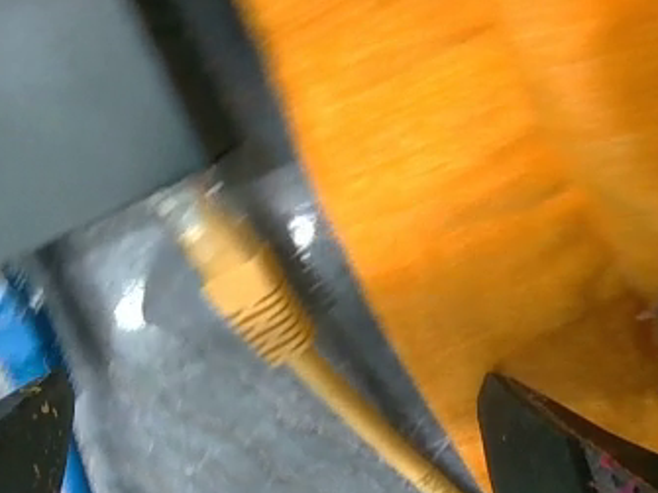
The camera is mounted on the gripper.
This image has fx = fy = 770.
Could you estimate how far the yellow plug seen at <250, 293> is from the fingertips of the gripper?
2.2 cm.

